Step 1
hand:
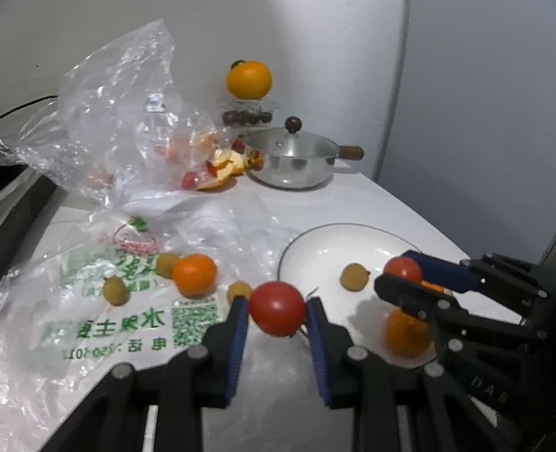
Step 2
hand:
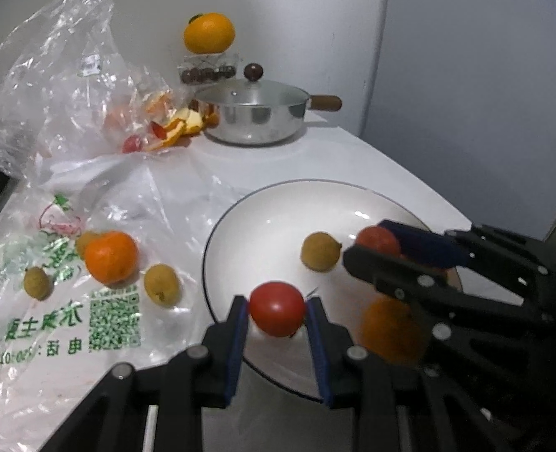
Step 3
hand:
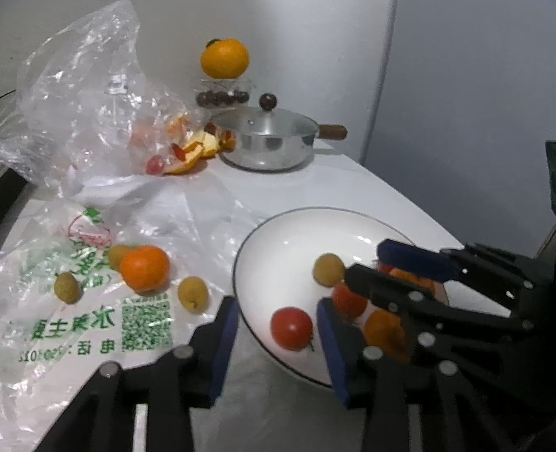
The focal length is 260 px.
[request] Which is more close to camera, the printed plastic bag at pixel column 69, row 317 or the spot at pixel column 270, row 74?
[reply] the printed plastic bag at pixel column 69, row 317
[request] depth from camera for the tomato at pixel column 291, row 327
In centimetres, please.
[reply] approx. 14.4 centimeters
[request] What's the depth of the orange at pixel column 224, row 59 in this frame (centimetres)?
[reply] approx. 39.6 centimeters
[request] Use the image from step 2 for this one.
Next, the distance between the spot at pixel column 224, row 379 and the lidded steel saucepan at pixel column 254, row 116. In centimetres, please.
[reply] approx. 29.2 centimeters
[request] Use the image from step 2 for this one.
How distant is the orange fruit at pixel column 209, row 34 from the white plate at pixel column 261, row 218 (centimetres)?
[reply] approx. 37.9 centimeters
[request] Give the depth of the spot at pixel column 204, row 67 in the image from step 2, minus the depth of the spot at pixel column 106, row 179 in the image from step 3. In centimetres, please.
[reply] 19.0 centimeters
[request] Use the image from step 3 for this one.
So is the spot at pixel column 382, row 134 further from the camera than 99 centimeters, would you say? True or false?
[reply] false
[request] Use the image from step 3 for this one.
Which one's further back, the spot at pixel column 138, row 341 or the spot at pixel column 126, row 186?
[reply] the spot at pixel column 126, row 186
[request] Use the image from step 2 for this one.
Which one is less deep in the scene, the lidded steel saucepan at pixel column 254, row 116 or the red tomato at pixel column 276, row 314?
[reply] the red tomato
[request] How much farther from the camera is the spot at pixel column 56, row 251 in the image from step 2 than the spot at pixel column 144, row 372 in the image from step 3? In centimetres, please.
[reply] 10.2 centimeters
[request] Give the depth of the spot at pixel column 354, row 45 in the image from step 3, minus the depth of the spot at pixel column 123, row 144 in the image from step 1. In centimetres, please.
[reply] 32.7 centimeters
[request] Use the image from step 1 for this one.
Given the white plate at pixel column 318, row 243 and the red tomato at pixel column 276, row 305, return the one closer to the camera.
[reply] the red tomato
